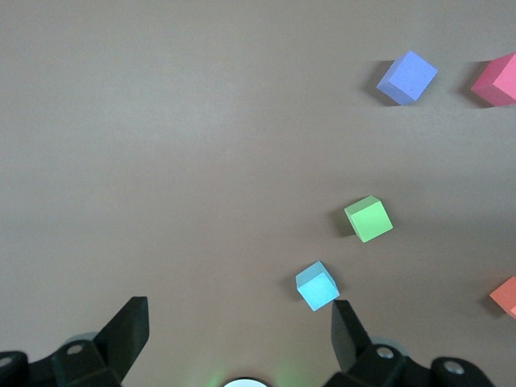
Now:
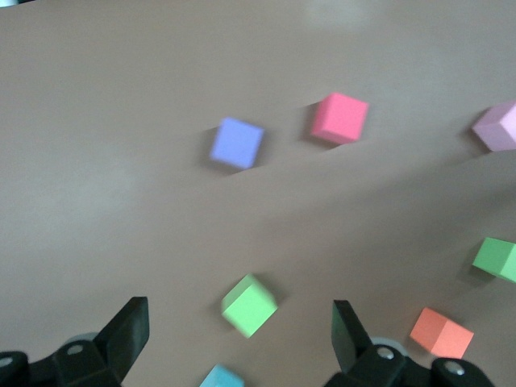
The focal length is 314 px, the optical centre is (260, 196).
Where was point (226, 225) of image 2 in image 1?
[367, 148]
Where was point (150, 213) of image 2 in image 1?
[310, 118]
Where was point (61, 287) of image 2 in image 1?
[223, 157]
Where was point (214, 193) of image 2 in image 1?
[367, 117]
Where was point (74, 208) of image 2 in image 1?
[252, 96]
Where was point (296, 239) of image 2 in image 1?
[421, 179]
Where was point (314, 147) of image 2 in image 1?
[469, 102]
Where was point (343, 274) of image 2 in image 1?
[450, 222]
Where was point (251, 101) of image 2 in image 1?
[429, 44]
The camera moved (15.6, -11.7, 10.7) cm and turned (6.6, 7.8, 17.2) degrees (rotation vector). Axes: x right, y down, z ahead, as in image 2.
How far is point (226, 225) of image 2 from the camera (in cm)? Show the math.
In image 1: (367, 148)
Lens distortion: small
With the camera's turn undone = (367, 148) rotated by (-6.6, -7.8, -17.2) degrees = (308, 163)
Shift in x = 308 - 226 = 82 px
Pixels from centre = 308 - 260 = 48 px
Depth = (focal length * move right - pixels from centre * move ahead) / shift = (314 * 15.6 - 48 * 10.7) / 82 = (4898.4 - 513.6) / 82 = 4384.8 / 82 = 53.5 cm
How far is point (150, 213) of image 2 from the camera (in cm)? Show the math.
In image 1: (310, 118)
Lens distortion: small
With the camera's turn undone = (310, 118) rotated by (-6.6, -7.8, -17.2) degrees = (248, 151)
Shift in x = 248 - 150 = 98 px
Pixels from centre = 248 - 260 = -12 px
Depth = (focal length * move right - pixels from centre * move ahead) / shift = (314 * 15.6 - (-12) * 10.7) / 98 = (4898.4 - (-128.4)) / 98 = 5026.8 / 98 = 51.3 cm
